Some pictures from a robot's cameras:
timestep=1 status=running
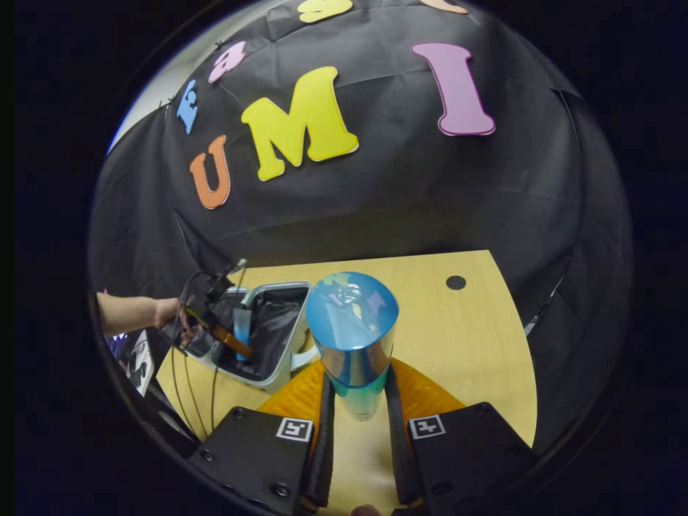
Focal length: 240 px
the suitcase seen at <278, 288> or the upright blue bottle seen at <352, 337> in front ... upright blue bottle
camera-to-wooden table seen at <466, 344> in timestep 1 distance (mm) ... 408
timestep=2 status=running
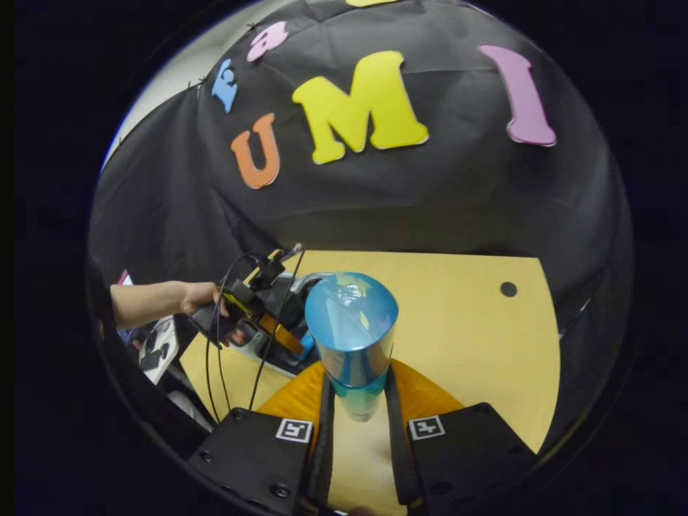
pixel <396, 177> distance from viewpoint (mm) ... 622
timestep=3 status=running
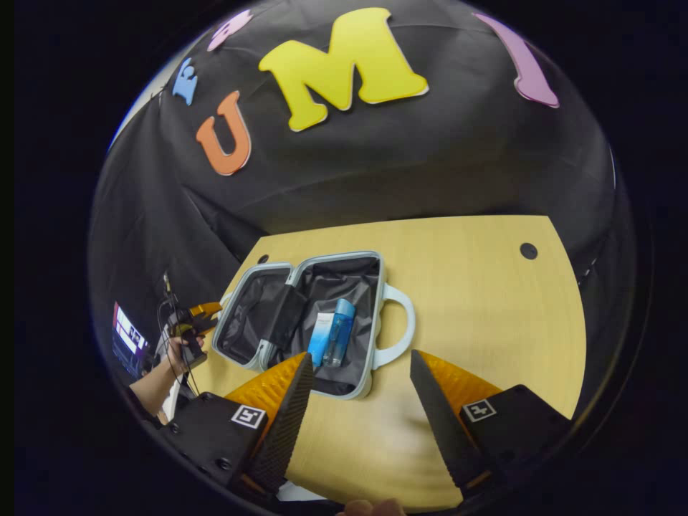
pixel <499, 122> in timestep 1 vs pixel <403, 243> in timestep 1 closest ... pixel <499, 122> in timestep 1
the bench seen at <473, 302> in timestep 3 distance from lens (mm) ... 420
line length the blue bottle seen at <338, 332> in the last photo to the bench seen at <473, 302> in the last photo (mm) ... 280
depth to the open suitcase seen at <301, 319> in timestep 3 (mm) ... 524
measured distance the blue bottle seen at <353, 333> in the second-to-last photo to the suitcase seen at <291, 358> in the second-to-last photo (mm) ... 493
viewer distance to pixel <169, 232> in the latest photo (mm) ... 720
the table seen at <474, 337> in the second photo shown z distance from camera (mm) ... 430
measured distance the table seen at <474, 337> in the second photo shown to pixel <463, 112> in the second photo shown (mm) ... 613
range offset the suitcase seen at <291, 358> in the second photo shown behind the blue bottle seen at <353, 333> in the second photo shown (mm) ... 416
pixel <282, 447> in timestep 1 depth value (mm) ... 55
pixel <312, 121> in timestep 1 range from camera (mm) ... 561
